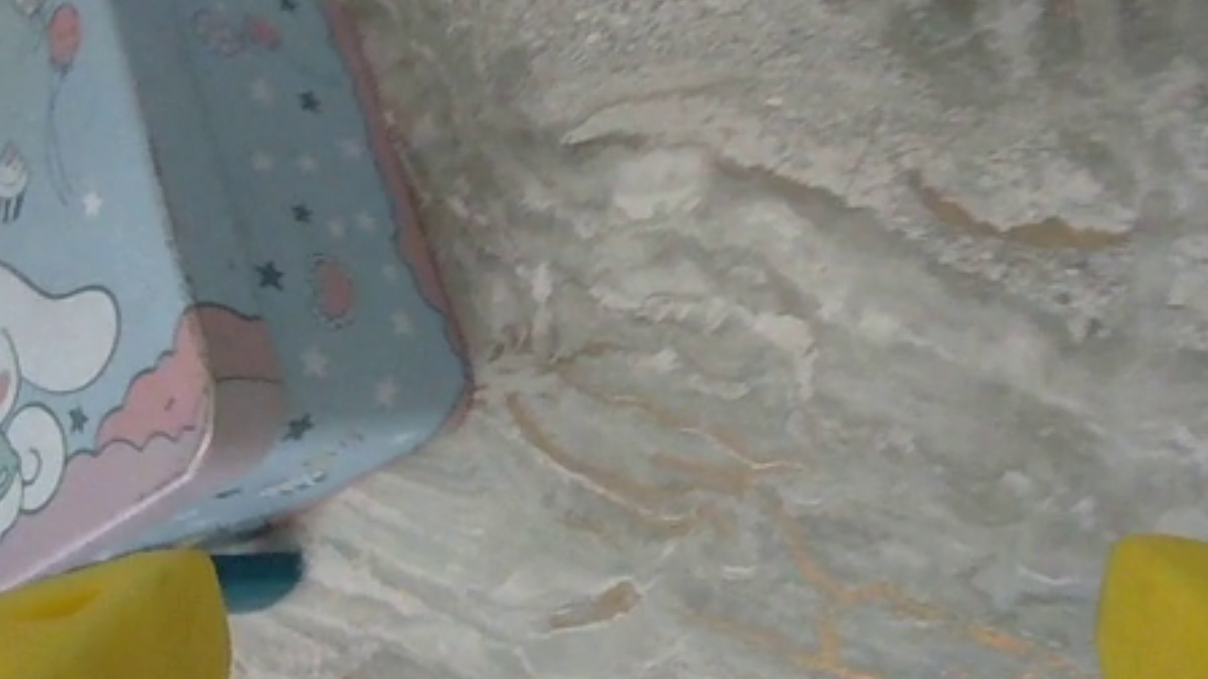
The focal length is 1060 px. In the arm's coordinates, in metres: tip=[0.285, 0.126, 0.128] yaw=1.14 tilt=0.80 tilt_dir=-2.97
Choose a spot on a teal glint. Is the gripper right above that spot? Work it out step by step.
Teal glint: at (265, 567)
Where the gripper would land: (974, 485)
Gap right in the picture ≈ -0.177 m
Gap up in the picture ≈ -0.027 m
Picture right, in the arm's axes = (cos(yaw), sin(yaw)) = (cos(1.14), sin(1.14)) = (0.418, 0.909)
Picture up, in the arm's axes = (-sin(yaw), cos(yaw)) = (-0.909, 0.418)
Move = gap right × picture right + gap up × picture up = -0.177 × (0.418, 0.909) + (-0.027) × (-0.909, 0.418) = (-0.049, -0.172) m
Goal = tip + move = (0.285, 0.126) + (-0.049, -0.172) = (0.236, -0.046) m
Length of the move = √((-0.049)² + (-0.172)²) = 0.179 m
Lined up (within 0.02 m)? 0.179 ≥ 0.02, so no
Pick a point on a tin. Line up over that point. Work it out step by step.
Tin: at (82, 278)
Where the gripper would land: (974, 485)
Gap right in the picture ≈ -0.148 m
Gap up in the picture ≈ 0.039 m
Picture right, in the arm's axes = (cos(yaw), sin(yaw)) = (cos(1.14), sin(1.14)) = (0.418, 0.909)
Picture up, in the arm's axes = (-sin(yaw), cos(yaw)) = (-0.909, 0.418)
Move = gap right × picture right + gap up × picture up = -0.148 × (0.418, 0.909) + 0.039 × (-0.909, 0.418) = (-0.097, -0.118) m
Goal = tip + move = (0.285, 0.126) + (-0.097, -0.118) = (0.188, 0.008) m
Length of the move = √((-0.097)² + (-0.118)²) = 0.153 m
Lined up before moving (within 0.02 m)? 0.153 ≥ 0.02, so no
